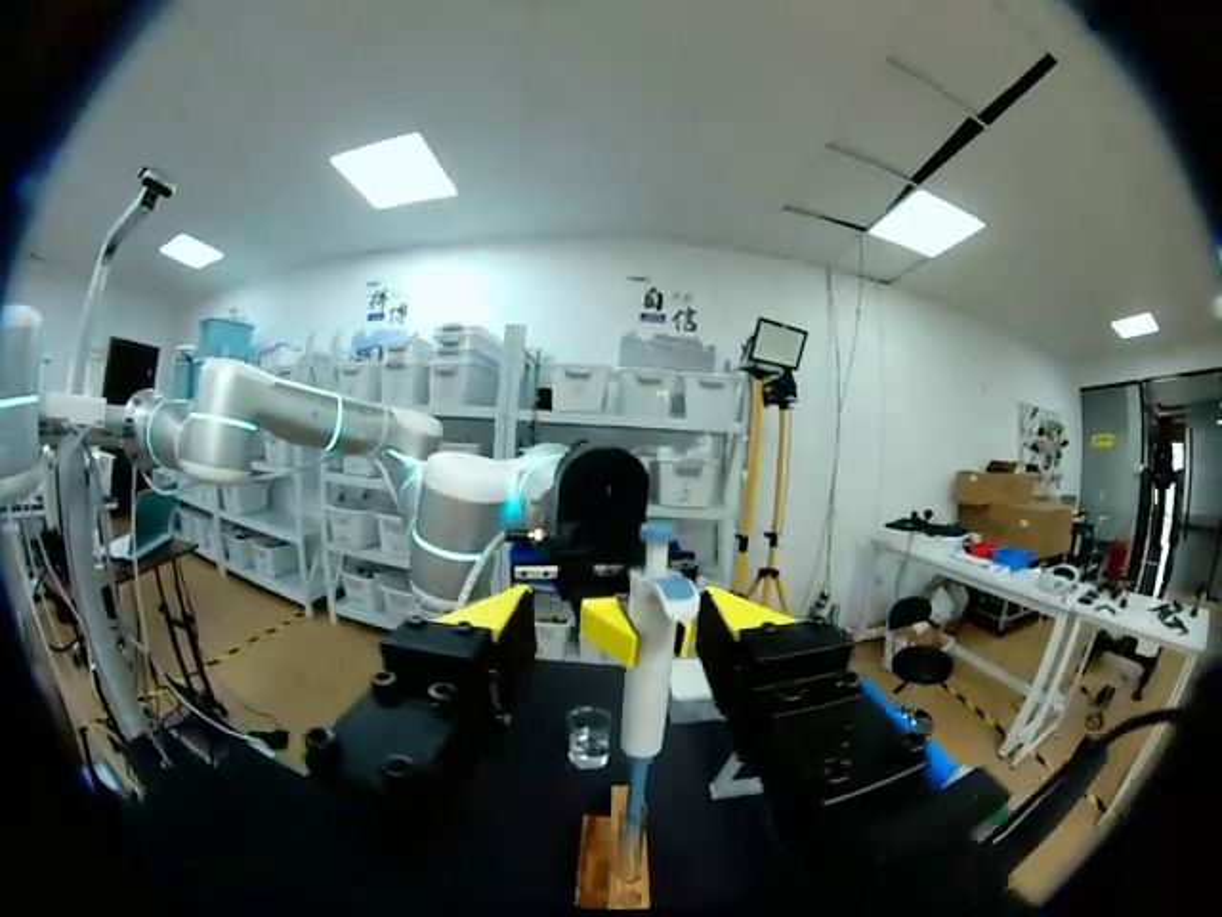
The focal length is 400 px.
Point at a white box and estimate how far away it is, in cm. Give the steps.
Position in the image: (579, 383)
Edges: (552, 387), (608, 387)
Span in pixels = 608 − 552 = 56 px
True span ≈ 26.6 cm
Distance = focal length × true span ÷ span in pixels = 400 × 26.6 ÷ 56 = 190.0 cm
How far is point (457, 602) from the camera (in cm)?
38.6
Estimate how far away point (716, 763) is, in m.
0.457
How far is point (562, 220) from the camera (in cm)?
227.8
